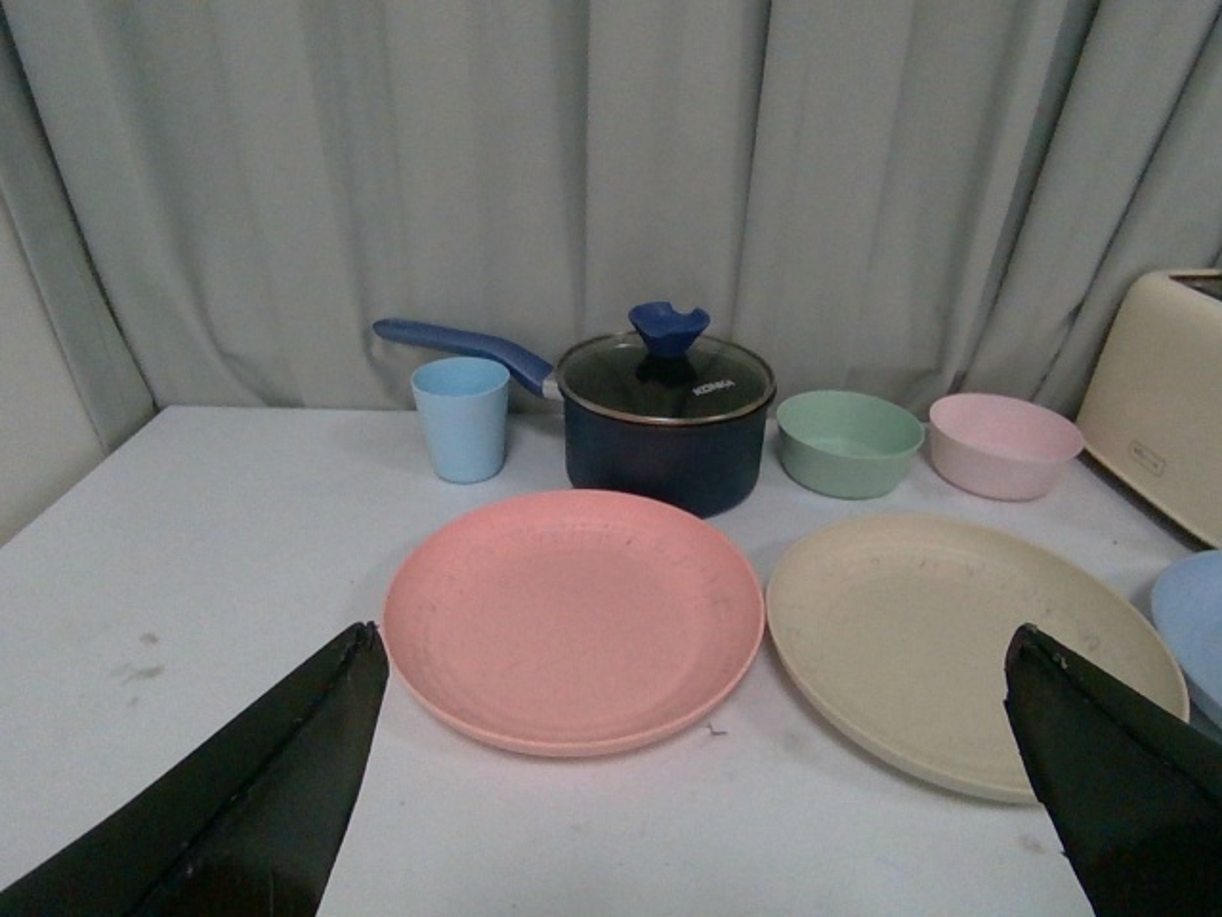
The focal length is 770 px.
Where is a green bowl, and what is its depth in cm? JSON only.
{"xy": [842, 425], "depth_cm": 67.7}
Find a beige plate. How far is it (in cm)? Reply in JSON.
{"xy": [898, 612], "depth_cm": 48.3}
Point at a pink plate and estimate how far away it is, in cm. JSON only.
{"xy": [566, 621], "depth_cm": 47.5}
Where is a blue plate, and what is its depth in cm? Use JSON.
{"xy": [1186, 600], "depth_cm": 49.6}
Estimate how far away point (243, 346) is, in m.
0.678
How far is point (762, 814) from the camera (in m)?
0.367
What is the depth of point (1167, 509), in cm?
57.5
